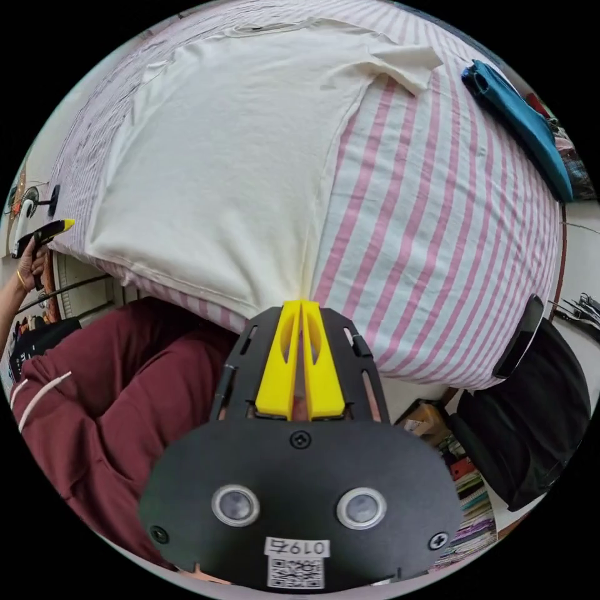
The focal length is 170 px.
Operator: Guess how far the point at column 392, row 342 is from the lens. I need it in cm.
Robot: About 17.9 cm.
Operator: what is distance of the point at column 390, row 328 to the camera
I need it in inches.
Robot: 6.9 in from the camera.
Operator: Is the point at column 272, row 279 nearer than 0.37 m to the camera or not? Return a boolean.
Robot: true
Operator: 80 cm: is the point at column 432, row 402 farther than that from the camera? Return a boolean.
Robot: true
